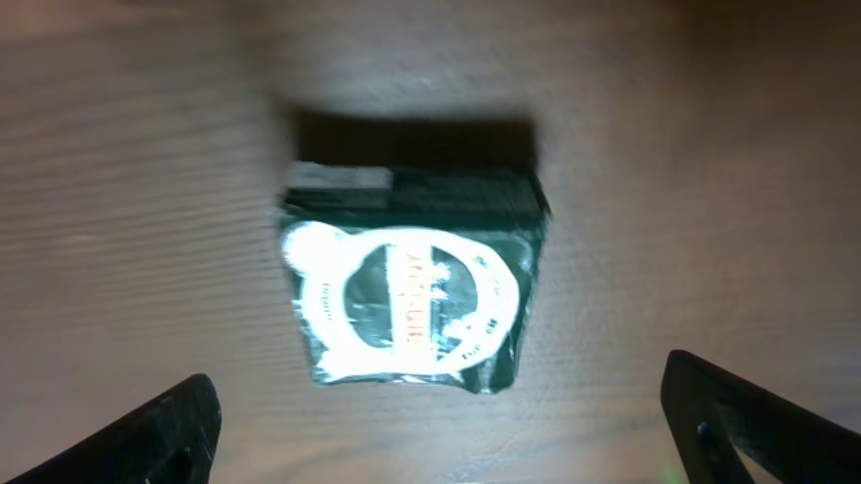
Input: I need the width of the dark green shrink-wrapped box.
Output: 59 mm.
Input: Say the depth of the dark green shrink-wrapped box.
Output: 98 mm.
